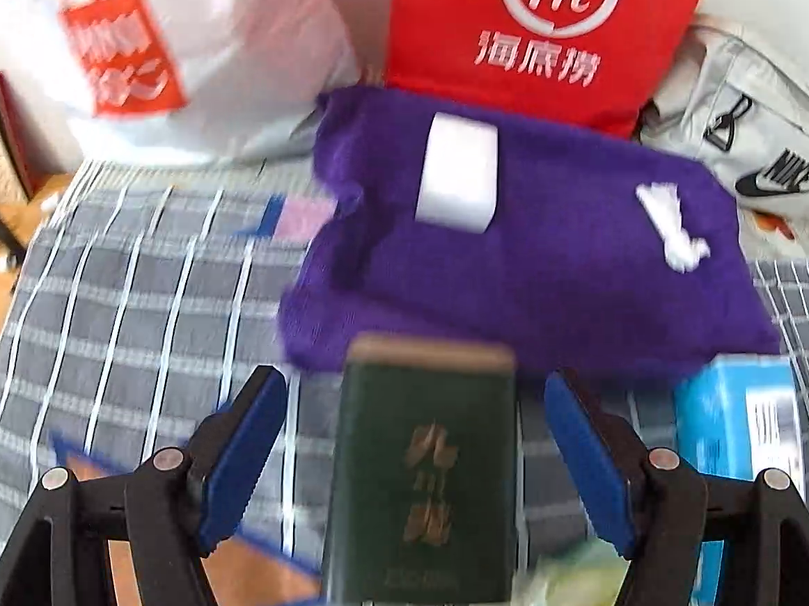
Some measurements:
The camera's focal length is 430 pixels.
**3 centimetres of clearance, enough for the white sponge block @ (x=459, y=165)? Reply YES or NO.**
NO

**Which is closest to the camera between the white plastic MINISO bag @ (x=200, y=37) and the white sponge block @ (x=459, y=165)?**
The white plastic MINISO bag

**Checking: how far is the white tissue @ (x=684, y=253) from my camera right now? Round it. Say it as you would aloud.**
Thirty centimetres

